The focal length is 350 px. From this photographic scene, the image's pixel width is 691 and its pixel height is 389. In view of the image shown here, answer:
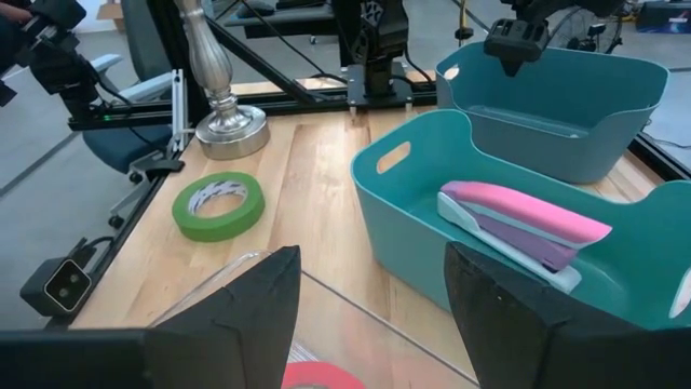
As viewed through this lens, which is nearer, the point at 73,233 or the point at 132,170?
the point at 132,170

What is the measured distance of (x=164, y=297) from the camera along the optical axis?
1.261 feet

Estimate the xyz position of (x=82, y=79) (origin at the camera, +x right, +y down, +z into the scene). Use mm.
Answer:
(-501, -227, 668)

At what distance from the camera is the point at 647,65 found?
1.532 ft

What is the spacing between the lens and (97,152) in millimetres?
1556

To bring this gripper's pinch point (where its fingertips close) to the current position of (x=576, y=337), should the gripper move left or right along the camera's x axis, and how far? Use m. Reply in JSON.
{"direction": "right", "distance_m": 0.027}

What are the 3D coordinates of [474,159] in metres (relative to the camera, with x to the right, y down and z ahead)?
(0.159, -0.045, 0.420)

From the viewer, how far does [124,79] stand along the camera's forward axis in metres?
2.829

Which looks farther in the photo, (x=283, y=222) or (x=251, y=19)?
(x=251, y=19)

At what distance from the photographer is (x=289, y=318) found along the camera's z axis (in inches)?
3.45

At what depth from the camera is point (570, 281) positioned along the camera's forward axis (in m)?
0.344

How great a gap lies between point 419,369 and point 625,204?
247mm

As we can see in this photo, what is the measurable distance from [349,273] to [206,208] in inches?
9.37

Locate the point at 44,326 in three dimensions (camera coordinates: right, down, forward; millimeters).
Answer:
(-311, 136, 362)

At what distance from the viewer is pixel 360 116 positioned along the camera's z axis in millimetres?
669

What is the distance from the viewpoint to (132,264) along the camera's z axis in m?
0.426

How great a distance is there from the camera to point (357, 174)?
13.79 inches

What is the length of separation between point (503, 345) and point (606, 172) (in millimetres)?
502

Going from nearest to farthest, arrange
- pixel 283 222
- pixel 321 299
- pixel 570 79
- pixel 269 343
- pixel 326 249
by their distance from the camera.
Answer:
1. pixel 269 343
2. pixel 321 299
3. pixel 326 249
4. pixel 283 222
5. pixel 570 79

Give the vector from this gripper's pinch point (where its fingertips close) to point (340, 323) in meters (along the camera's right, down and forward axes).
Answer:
(-0.012, 0.106, 0.236)

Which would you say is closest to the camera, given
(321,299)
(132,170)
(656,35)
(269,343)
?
(269,343)

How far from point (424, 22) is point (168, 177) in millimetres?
3991

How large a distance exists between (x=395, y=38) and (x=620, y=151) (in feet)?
1.213

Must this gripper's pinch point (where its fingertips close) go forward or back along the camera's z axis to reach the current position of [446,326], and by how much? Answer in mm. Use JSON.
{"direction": "forward", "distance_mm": 224}

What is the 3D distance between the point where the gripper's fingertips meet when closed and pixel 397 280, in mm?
282

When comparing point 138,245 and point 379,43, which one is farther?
point 379,43

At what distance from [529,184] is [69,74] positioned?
0.787 meters
